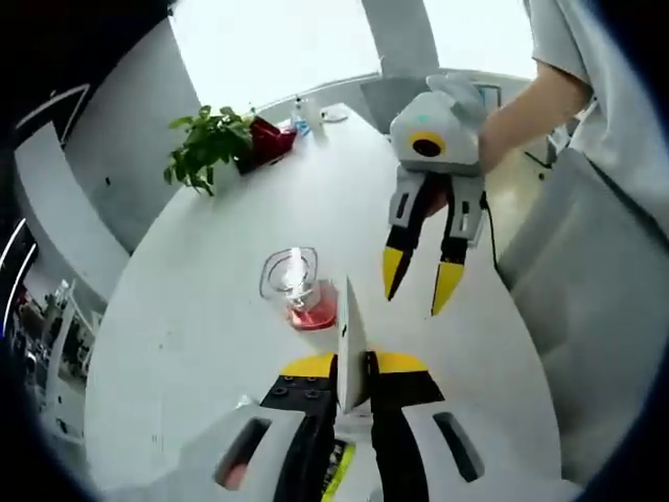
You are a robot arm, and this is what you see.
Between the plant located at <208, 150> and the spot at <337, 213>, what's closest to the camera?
That's the spot at <337, 213>.
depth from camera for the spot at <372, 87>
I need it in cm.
113.6 centimeters.
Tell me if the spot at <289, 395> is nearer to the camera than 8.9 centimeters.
Yes.
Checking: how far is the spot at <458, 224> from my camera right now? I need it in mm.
I'd say 171 millimeters.
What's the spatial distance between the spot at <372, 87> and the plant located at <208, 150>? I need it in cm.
roughly 111.4 centimeters
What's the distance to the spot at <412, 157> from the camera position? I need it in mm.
It's roughly 173 millimeters from the lens.
